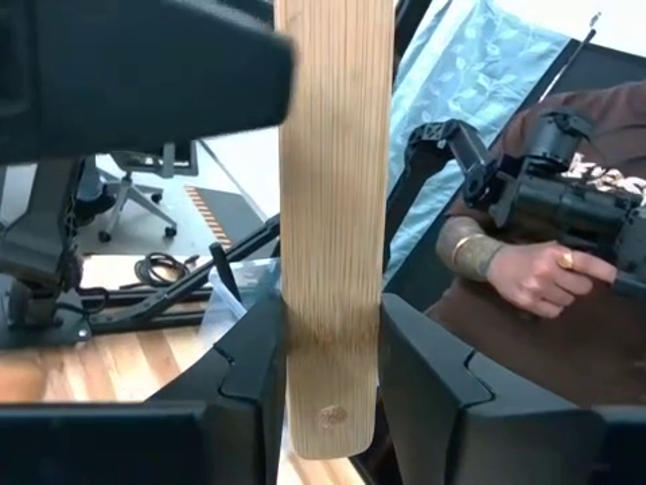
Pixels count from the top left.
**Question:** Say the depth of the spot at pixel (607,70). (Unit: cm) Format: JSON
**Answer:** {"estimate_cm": 185.4}

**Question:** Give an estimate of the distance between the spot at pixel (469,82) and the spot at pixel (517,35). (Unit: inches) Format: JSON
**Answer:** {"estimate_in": 10.9}

